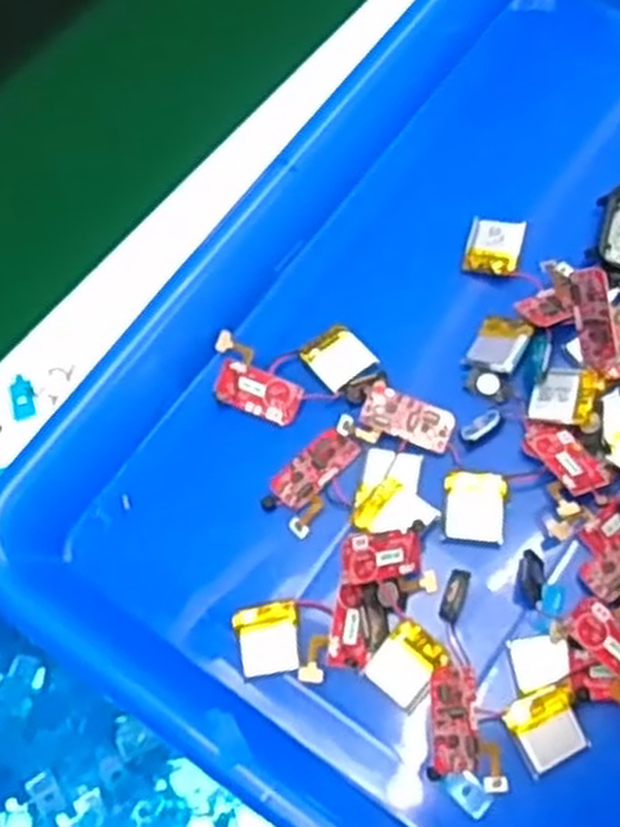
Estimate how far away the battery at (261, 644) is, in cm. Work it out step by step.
Edges: (268, 601), (268, 676)
Actual size ≈ 2.3 cm
Apparent size = 676 - 601 = 75 px
Focal length ≈ 960 px
Distance from the camera = focal length × actual size / apparent size = 960 × 2.3 / 75 = 29.4 cm
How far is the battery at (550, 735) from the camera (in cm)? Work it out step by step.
Edges: (529, 694), (568, 760)
Actual size ≈ 2.2 cm
Apparent size = √((568 - 529)² + (760 - 694)²) = 77 px
Distance from the camera = focal length × actual size / apparent size = 960 × 2.2 / 77 = 27.4 cm
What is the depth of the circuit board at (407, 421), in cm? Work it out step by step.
Edges: (364, 400), (453, 435)
Actual size ≈ 3.2 cm
Apparent size = √((453 - 364)² + (435 - 400)²) = 96 px
Distance from the camera = focal length × actual size / apparent size = 960 × 3.2 / 96 = 32.0 cm
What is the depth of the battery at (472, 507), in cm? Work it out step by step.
Edges: (475, 472), (475, 542)
Actual size ≈ 2.3 cm
Apparent size = 542 - 472 = 70 px
Distance from the camera = focal length × actual size / apparent size = 960 × 2.3 / 70 = 31.5 cm
